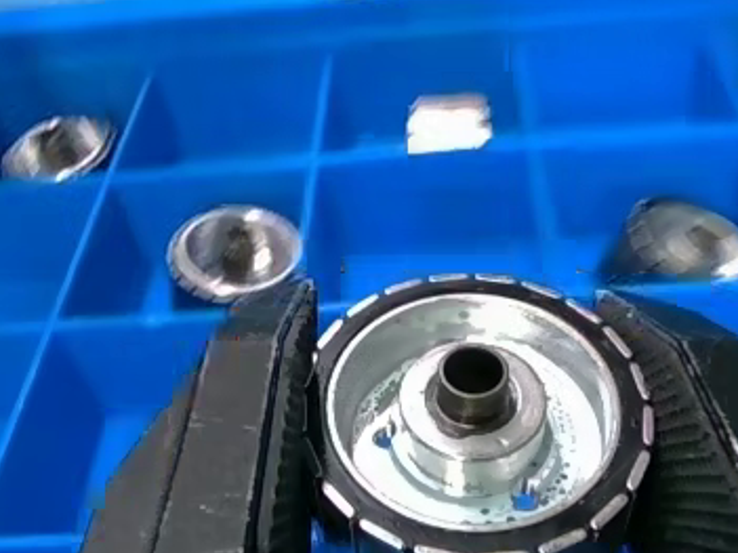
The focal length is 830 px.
Prompt: please estimate depth for the metal roller at (474, 453)
Tell me briefly.
Response: About 7.8 centimetres.

Prompt: I'd like the distance from the camera to point (705, 17). Answer in a sentence.
Response: Point (705, 17) sits about 20.0 centimetres away.

Prompt: Report the depth value at point (581, 3). Answer in a sentence.
Response: It's roughly 19.9 centimetres from the lens.

Prompt: What's the distance from my viewpoint to point (459, 183)? Tell me briefly.
Response: Estimated at 18.5 centimetres.

Prompt: delta depth point (442, 244) vs point (482, 284)? Answer in a sentence.
Response: Depth difference is 9.7 centimetres.

Prompt: How far away does point (570, 183) sit from the point where this was shot? Tell me briefly.
Response: Roughly 18.3 centimetres from the viewpoint.

Prompt: How far does the camera sit from point (549, 238)? Tell me briefly.
Response: About 17.6 centimetres.

